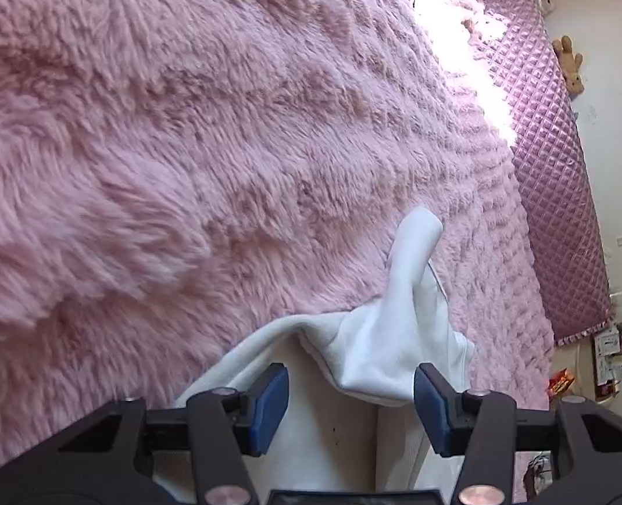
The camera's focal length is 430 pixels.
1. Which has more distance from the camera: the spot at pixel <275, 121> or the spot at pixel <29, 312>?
spot at pixel <275, 121>
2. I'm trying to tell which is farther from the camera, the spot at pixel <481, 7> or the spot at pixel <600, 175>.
spot at pixel <600, 175>
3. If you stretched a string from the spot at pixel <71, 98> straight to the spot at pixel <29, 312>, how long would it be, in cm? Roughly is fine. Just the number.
6
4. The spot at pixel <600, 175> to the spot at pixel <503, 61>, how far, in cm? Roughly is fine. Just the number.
76
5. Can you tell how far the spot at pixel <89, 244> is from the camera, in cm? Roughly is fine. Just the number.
10
